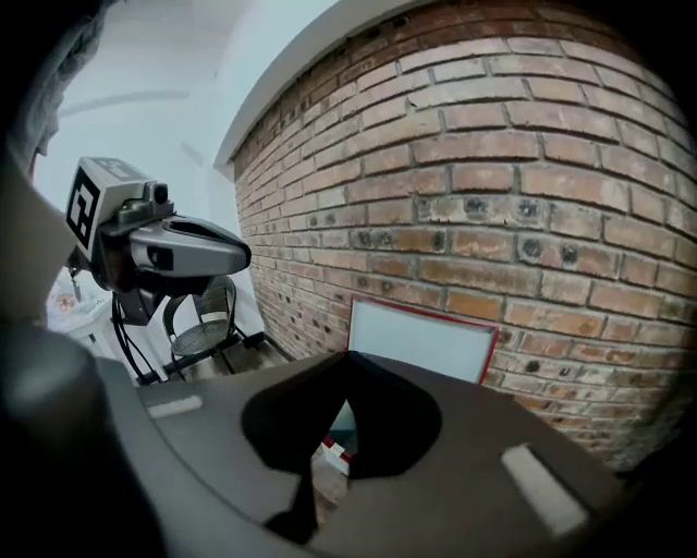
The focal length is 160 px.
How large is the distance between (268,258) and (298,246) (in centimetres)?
32.3

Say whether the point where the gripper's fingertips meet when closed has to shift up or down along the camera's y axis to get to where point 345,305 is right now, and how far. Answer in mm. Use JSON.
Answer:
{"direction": "down", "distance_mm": 53}

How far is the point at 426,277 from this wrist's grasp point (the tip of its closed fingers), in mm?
292

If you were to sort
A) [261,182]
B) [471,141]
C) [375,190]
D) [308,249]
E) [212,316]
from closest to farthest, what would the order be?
[471,141] < [375,190] < [308,249] < [261,182] < [212,316]

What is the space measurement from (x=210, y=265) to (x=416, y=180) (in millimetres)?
358

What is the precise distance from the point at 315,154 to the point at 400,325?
0.552 meters

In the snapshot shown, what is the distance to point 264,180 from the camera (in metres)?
0.668

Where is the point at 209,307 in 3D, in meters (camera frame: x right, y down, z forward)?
(-0.972, 0.244, 0.935)

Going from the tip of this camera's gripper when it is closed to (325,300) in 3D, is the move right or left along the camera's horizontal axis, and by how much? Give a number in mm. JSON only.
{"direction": "left", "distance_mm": 80}

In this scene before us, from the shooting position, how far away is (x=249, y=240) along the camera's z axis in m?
0.959

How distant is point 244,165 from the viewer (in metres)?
0.790

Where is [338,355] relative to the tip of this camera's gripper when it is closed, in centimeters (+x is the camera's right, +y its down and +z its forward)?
(0.0, 0.1, -0.6)

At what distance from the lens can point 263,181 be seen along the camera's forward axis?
0.678 meters

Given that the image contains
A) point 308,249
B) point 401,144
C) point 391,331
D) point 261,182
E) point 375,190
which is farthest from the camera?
point 261,182

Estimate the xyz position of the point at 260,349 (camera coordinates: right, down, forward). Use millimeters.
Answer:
(-729, 632, 1196)

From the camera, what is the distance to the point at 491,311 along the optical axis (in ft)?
0.854

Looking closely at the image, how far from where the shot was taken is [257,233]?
2.771ft

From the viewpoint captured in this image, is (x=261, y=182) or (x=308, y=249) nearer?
(x=308, y=249)

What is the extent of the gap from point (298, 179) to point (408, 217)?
16.16 inches

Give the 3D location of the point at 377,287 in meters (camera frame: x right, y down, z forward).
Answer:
(0.075, 0.037, 0.427)

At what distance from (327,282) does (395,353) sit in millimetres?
311

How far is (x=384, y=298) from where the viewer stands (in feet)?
1.382

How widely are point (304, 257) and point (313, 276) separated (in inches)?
3.06

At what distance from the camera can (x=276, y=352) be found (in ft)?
3.834

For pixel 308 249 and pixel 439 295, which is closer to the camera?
pixel 439 295

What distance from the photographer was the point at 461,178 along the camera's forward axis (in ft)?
0.788

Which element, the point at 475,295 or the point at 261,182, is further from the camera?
the point at 261,182
